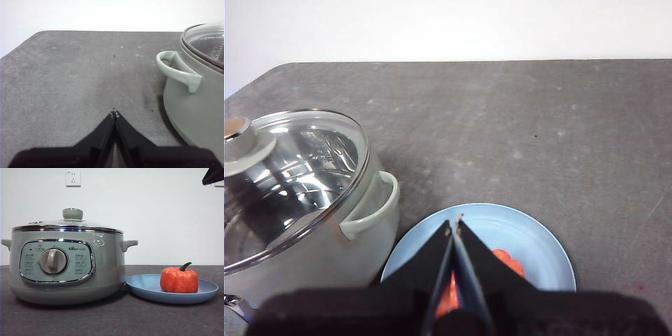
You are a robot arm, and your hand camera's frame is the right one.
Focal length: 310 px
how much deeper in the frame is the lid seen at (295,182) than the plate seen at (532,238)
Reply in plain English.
Around 5.8 cm, I think.
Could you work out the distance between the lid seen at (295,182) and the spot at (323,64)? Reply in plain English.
Just about 61.4 cm.
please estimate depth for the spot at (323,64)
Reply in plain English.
Estimated at 92.3 cm.
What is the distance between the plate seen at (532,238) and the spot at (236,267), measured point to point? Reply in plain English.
approx 28.8 cm
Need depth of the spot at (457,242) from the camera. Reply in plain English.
Roughly 10.9 cm from the viewpoint.
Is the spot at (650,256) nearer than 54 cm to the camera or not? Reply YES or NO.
YES.
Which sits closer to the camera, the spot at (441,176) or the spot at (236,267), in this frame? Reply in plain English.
The spot at (236,267) is closer to the camera.
